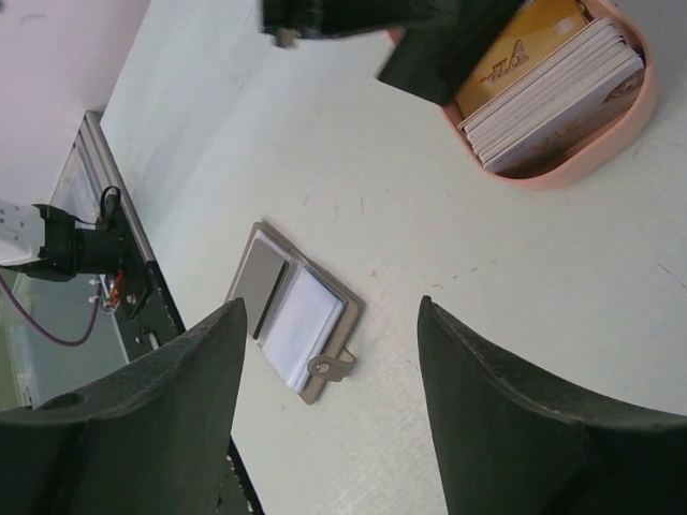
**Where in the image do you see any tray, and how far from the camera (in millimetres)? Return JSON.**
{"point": [574, 165], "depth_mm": 247}

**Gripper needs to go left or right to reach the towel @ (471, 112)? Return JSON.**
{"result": null}

